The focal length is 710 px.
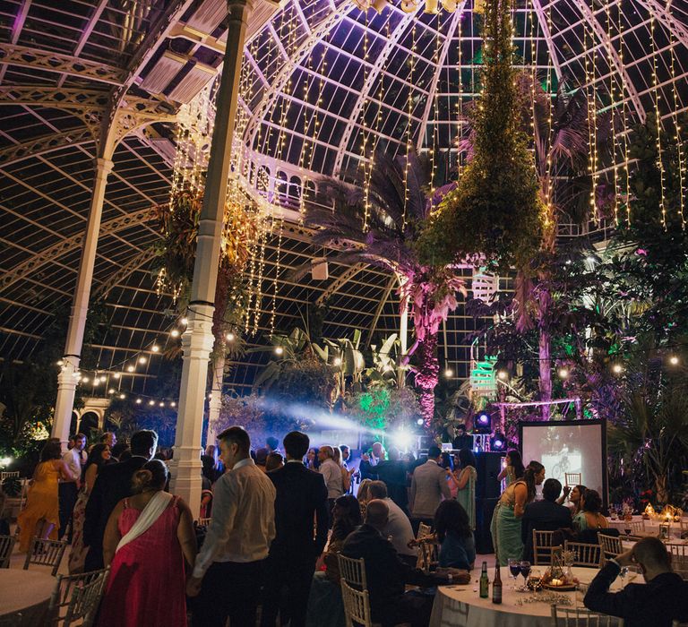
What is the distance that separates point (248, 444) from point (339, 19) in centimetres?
1860

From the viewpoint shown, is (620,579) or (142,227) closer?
(620,579)

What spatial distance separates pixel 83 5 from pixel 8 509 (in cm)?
877

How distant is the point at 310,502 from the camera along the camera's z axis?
15.4 feet

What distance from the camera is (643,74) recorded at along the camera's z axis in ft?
73.7

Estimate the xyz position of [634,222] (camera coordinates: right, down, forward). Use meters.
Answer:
(5.85, -1.83, 14.23)

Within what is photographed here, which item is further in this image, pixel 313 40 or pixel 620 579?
pixel 313 40

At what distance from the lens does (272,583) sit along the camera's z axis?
459cm

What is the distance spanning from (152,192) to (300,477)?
21.2m

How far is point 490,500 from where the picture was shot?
11547mm

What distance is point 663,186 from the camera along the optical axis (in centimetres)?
1374

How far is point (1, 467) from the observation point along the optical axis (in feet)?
59.3

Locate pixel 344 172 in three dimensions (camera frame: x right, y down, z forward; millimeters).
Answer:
(12, -3784, 18953)

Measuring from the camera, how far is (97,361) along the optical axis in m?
29.3

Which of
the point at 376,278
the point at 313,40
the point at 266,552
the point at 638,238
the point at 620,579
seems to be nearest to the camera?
the point at 266,552

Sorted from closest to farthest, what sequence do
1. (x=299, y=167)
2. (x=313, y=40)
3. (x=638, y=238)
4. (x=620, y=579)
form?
(x=620, y=579) < (x=638, y=238) < (x=313, y=40) < (x=299, y=167)

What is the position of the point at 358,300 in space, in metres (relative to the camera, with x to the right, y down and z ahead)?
(0.72, -0.63, 34.31)

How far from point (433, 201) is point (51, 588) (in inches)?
552

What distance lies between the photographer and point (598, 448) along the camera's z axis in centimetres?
1134

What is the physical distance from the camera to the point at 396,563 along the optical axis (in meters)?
4.63

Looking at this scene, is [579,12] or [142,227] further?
[142,227]

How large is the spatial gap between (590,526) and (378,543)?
2972 mm

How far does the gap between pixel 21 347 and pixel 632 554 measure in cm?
2913
